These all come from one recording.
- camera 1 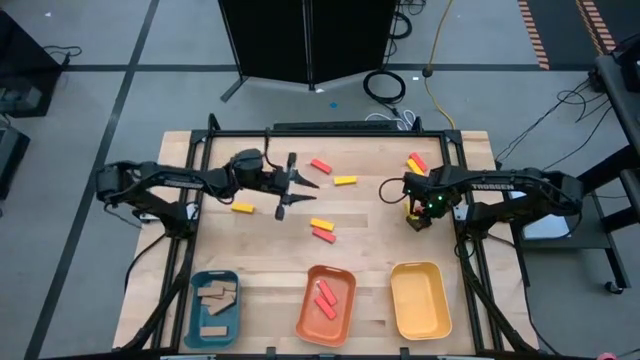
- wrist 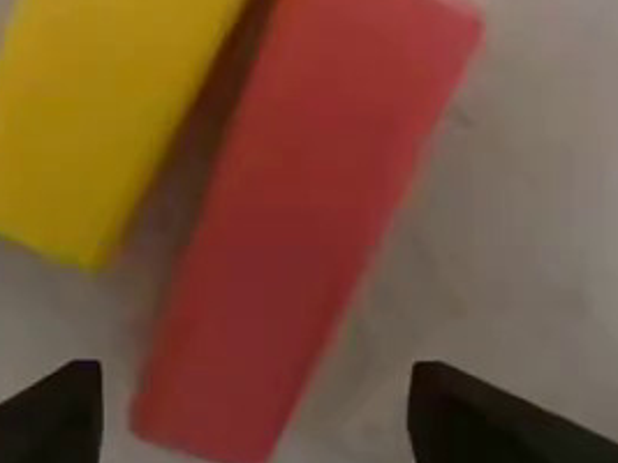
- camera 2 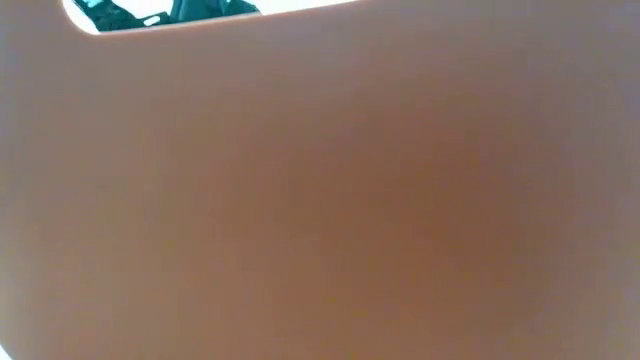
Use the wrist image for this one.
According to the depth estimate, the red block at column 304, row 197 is 9.8 centimetres from the camera.
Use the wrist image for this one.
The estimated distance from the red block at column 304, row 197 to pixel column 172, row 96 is 2.1 centimetres.
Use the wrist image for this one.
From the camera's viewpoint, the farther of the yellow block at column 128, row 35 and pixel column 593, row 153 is pixel column 593, row 153.
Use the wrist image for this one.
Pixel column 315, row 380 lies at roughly 12.6 centimetres from the camera.
